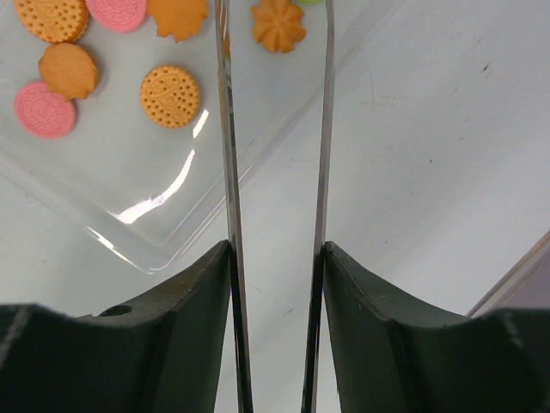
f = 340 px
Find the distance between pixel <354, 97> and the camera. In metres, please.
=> roughly 0.287 metres
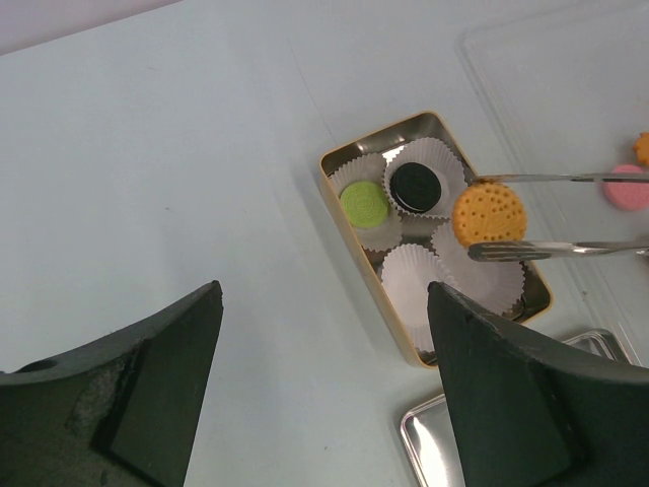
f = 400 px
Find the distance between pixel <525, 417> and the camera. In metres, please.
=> roughly 0.077 metres
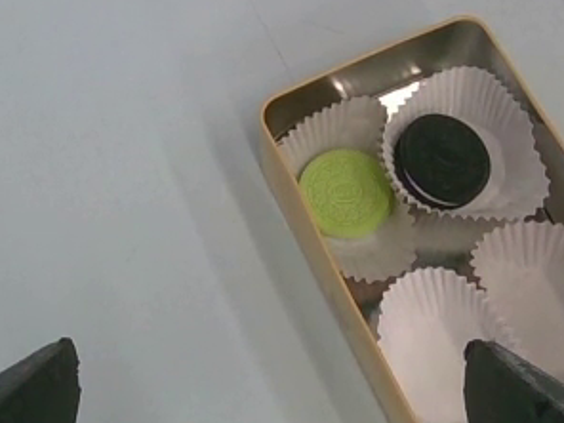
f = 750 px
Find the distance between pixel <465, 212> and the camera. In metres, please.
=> roughly 0.341 metres
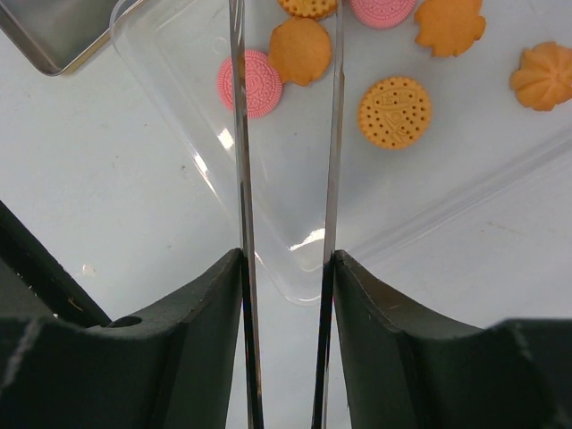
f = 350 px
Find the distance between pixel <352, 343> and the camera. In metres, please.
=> roughly 0.102 metres
